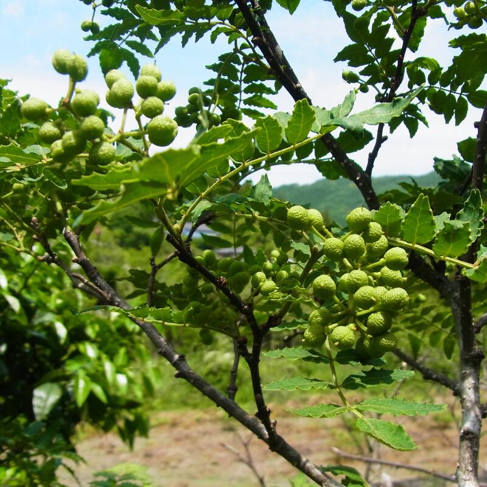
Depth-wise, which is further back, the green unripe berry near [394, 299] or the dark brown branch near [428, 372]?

The dark brown branch is more distant.

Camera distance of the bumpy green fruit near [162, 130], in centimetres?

12.8 centimetres.

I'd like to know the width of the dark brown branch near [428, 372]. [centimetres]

0.3 centimetres, roughly.

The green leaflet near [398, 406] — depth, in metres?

Estimated at 0.144 metres.

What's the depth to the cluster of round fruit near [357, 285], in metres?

About 0.144 metres.

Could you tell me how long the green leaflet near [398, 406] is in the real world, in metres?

I'd say 0.016 metres.

